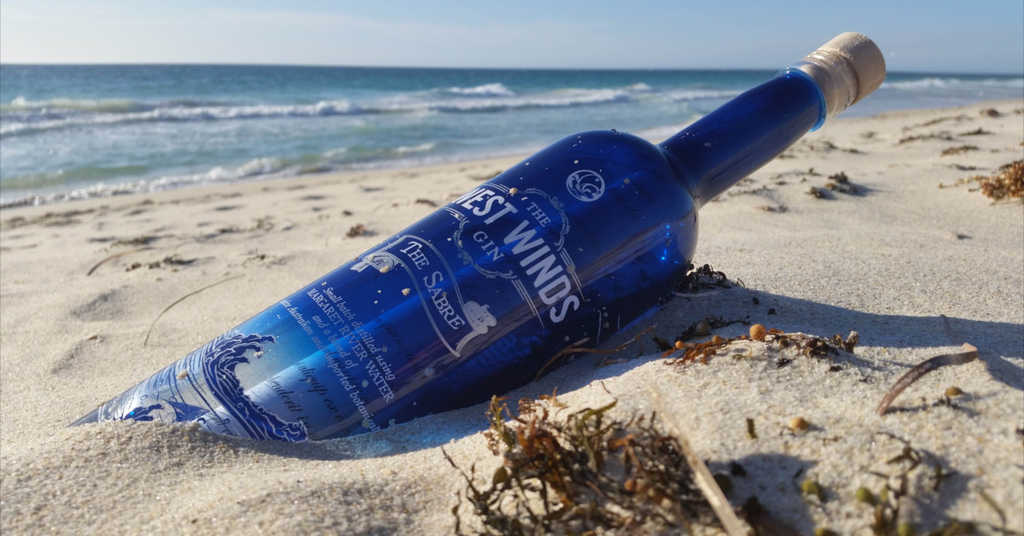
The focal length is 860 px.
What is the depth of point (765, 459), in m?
0.20
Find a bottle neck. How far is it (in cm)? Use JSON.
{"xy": [746, 133], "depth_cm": 30.1}
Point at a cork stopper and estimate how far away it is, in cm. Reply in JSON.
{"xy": [859, 61], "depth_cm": 30.6}
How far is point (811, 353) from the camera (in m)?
0.24
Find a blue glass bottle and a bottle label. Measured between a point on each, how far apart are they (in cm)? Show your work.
Blue glass bottle: at (493, 274), depth ≈ 25.9 cm
Bottle label: at (519, 245), depth ≈ 26.1 cm
Difference across the image ≈ 1.2 cm
Depth difference = 26.1 - 25.9 = 0.2 cm
Total distance = √(difference across the image² + depth difference²) = √(1.2² + 0.2²) = 1.2 cm
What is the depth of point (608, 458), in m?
0.21
